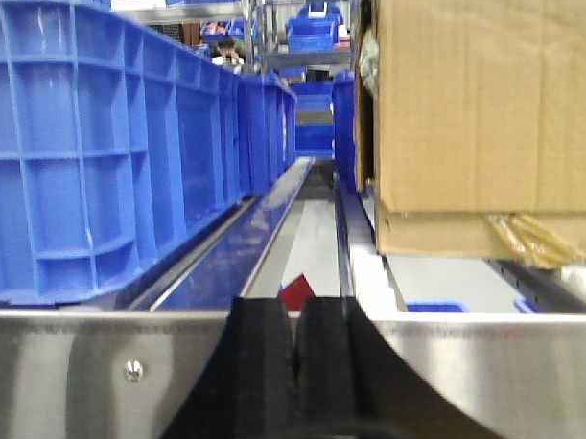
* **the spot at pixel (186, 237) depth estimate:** 406mm
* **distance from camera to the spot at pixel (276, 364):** 89mm
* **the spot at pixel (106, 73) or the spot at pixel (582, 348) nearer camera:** The spot at pixel (582, 348)
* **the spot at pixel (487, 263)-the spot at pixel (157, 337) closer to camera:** The spot at pixel (157, 337)
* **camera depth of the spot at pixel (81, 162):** 264mm
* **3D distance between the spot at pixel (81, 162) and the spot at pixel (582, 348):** 259mm
